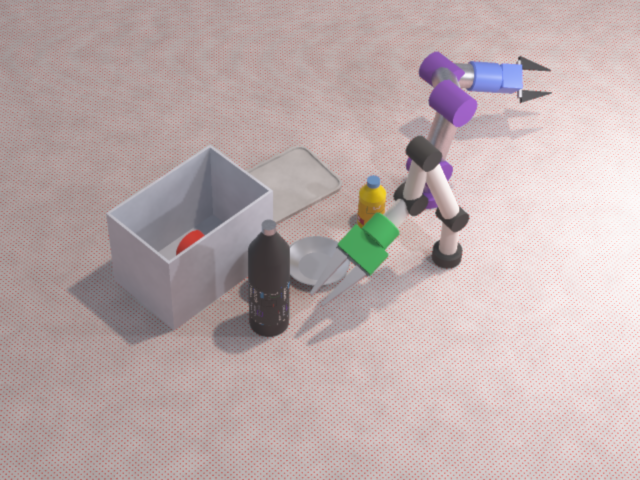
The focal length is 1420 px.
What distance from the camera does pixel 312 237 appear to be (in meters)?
3.246

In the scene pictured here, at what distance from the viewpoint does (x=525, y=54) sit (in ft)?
12.244

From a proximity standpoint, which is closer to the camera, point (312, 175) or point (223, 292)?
point (223, 292)

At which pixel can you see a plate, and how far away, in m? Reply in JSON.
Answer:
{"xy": [314, 259], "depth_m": 3.226}

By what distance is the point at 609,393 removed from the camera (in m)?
2.999

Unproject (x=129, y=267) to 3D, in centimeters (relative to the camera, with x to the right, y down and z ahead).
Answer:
(-41.3, 6.0, 307.5)

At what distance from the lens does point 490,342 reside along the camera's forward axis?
308.3 cm

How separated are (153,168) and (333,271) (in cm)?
64.0

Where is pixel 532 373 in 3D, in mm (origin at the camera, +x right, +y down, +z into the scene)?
(454, 285, 3029)

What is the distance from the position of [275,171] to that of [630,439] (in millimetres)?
1063

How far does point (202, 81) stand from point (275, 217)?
514mm

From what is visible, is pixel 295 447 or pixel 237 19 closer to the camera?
pixel 295 447

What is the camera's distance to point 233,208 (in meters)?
3.227

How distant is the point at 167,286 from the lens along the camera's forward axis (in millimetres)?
2985

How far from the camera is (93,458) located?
285.8cm

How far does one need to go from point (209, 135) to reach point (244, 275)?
47.5 centimetres

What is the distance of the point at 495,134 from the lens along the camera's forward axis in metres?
3.524

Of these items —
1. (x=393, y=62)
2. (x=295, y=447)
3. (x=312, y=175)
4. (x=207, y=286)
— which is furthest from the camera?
(x=393, y=62)
